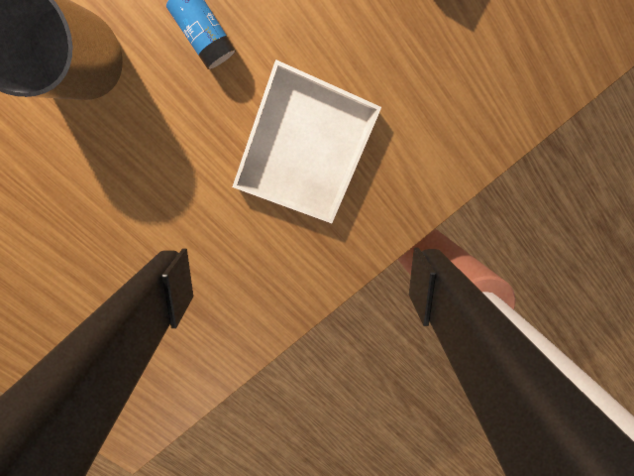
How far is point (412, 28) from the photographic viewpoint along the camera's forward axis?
1.272ft

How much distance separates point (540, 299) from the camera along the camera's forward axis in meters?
1.356

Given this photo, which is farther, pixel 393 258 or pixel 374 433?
pixel 374 433

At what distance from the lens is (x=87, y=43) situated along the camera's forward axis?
0.989 ft

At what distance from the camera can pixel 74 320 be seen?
0.453 m

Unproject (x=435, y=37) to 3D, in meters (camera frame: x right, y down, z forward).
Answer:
(0.123, -0.209, 0.393)

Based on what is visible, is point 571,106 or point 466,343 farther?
point 571,106

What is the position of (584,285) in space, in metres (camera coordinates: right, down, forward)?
(0.962, 0.169, 1.355)

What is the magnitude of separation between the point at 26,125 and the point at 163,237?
171 mm

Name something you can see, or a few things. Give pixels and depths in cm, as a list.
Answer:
- mug (47, 51): 35.8 cm
- battery (202, 31): 34.1 cm
- tray (305, 143): 41.1 cm

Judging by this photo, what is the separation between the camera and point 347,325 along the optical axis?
4.291ft

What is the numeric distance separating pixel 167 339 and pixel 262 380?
95.0 centimetres

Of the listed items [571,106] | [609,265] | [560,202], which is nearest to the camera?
[571,106]

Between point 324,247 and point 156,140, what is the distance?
0.220 metres

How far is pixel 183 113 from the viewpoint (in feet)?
1.284

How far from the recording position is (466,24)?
392mm

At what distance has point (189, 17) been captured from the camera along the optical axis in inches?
13.24

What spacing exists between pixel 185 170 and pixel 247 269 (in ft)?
0.437
